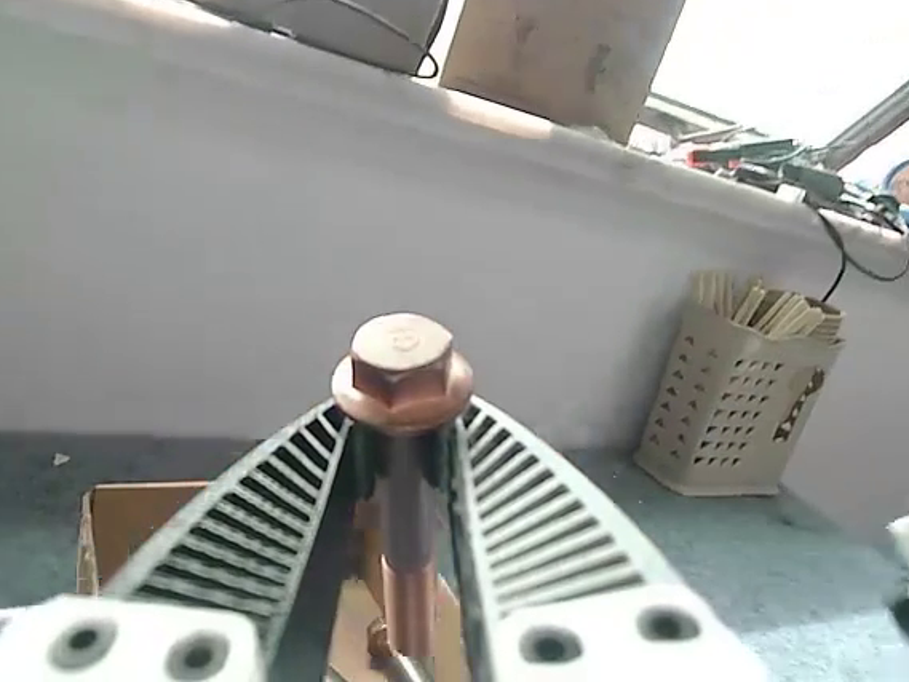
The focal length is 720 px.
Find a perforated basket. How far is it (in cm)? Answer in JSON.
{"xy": [737, 396], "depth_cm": 61.2}
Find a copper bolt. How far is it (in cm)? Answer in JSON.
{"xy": [404, 371], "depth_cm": 11.1}
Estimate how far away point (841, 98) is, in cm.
113.3
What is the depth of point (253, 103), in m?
0.42
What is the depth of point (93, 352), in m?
0.45
